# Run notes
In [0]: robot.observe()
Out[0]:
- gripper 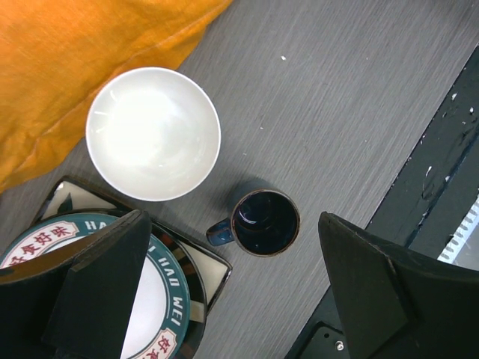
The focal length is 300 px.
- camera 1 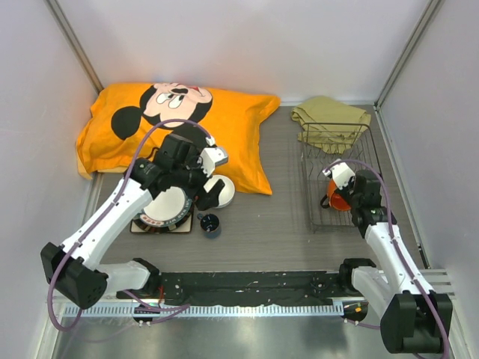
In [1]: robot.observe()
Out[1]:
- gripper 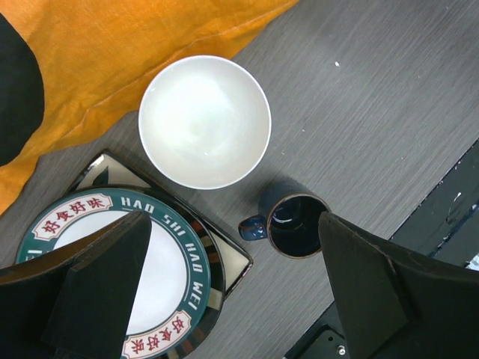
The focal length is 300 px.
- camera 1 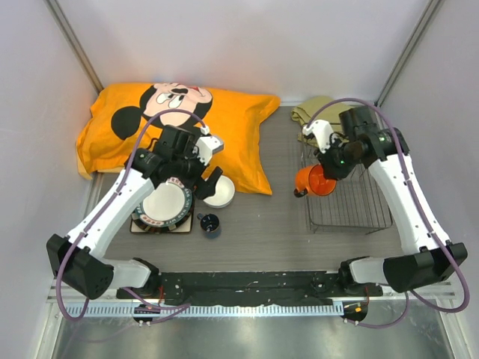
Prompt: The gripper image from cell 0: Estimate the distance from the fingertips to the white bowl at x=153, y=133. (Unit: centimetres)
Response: Roughly 19.2 centimeters.

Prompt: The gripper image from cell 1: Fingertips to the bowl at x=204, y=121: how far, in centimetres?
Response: Roughly 18.3 centimeters.

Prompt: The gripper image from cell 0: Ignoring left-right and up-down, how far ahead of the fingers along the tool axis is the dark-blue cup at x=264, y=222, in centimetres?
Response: Roughly 8.9 centimeters.

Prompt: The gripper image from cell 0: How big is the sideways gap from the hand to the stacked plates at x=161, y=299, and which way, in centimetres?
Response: Left by 8.2 centimeters.

